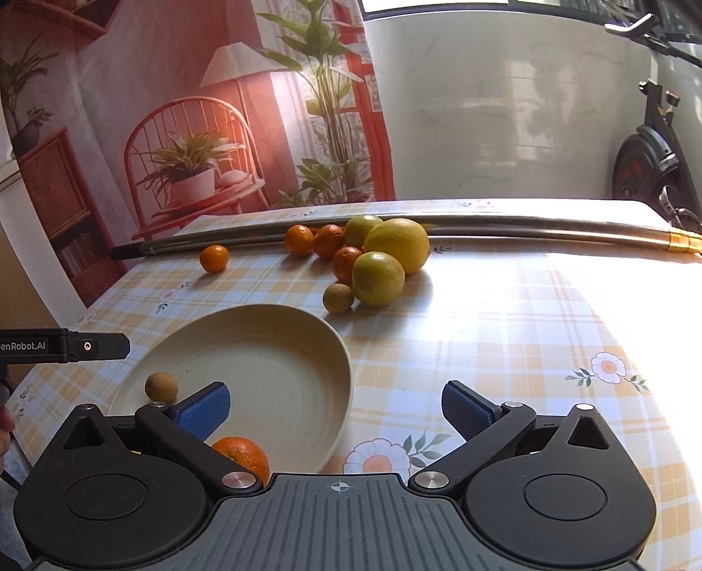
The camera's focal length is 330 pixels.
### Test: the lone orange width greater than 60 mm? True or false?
false

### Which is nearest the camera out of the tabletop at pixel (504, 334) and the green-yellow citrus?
the tabletop

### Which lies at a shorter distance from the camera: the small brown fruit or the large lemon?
the small brown fruit

